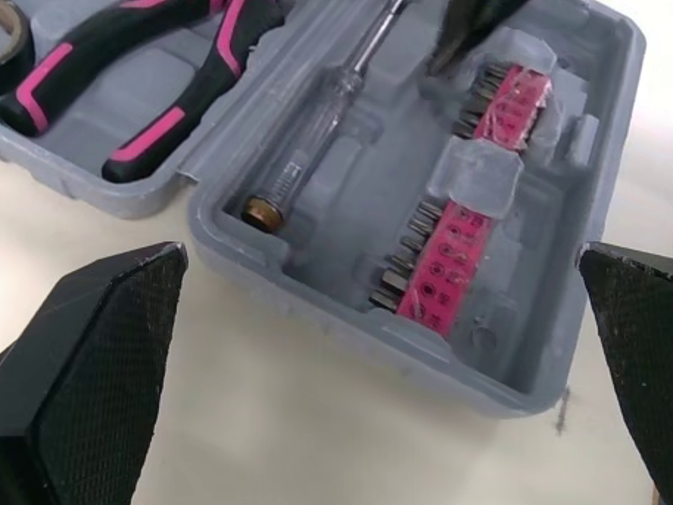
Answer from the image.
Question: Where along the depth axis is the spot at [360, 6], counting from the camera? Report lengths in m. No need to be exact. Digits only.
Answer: 0.23

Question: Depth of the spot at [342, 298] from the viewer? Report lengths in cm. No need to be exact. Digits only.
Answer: 18

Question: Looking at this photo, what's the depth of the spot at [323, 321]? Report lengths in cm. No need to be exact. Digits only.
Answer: 16

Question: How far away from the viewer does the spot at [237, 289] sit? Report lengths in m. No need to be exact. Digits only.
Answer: 0.18

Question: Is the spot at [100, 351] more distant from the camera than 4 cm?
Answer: Yes

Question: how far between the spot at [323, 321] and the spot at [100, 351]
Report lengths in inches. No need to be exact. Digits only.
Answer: 4

